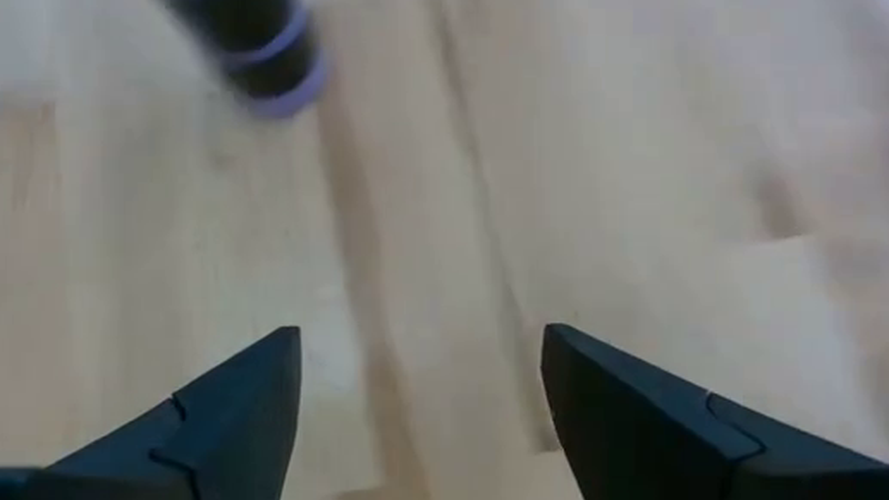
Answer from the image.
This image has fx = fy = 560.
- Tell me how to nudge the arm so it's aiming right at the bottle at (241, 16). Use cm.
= left by 4.3; up by 6.3
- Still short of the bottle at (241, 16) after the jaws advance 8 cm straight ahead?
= No.
